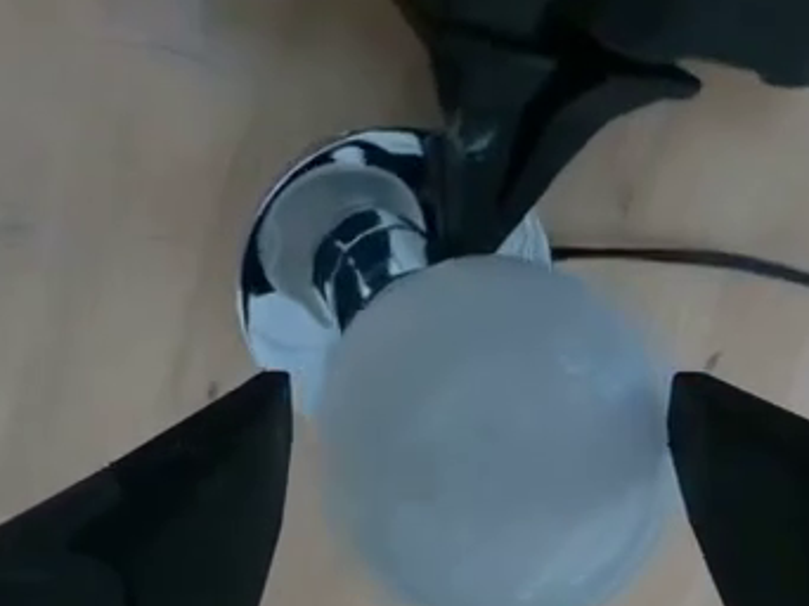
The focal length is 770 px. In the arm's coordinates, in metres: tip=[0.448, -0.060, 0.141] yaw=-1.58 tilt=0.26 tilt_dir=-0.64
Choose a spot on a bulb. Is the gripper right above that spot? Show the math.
Bulb: at (497, 439)
Where the gripper would land: (476, 398)
Error right in the image ≈ 0.003 m
Error up in the image ≈ -0.005 m
Image right, in the arm's axes = (cos(yaw), sin(yaw)) = (cos(-1.58), sin(-1.58)) = (-0.009, -1.000)
Image up, in the arm's axes = (-sin(yaw), cos(yaw)) = (1.000, -0.009)
Move = error right × image right + error up × image up = 0.003 × (-0.009, -1.000) + (-0.005) × (1.000, -0.009) = (-0.005, -0.003) m
Target = tip + move = (0.448, -0.060) + (-0.005, -0.003) = (0.443, -0.063) m
Distance to move = √((-0.005)² + (-0.003)²) = 0.006 m
Lined up (within 0.02 m)? 0.006 < 0.02, so yes
